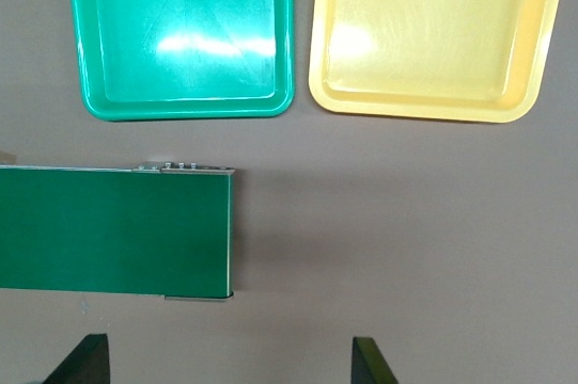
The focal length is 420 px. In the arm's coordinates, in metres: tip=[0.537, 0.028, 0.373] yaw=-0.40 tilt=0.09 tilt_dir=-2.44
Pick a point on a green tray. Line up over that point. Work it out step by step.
Green tray: at (184, 19)
Where the gripper would land: (261, 186)
Error right in the picture ≈ -0.089 m
Error up in the picture ≈ 0.203 m
Picture right, in the arm's axes = (cos(yaw), sin(yaw)) = (cos(-0.40), sin(-0.40)) = (0.921, -0.389)
Picture up, in the arm's axes = (-sin(yaw), cos(yaw)) = (0.389, 0.921)
Move = error right × picture right + error up × picture up = -0.089 × (0.921, -0.389) + 0.203 × (0.389, 0.921) = (-0.003, 0.222) m
Goal = tip + move = (0.537, 0.028) + (-0.003, 0.222) = (0.534, 0.250) m
Length of the move = √((-0.003)² + 0.222²) = 0.222 m
Lined up to begin with (within 0.02 m)? 0.222 ≥ 0.02, so no
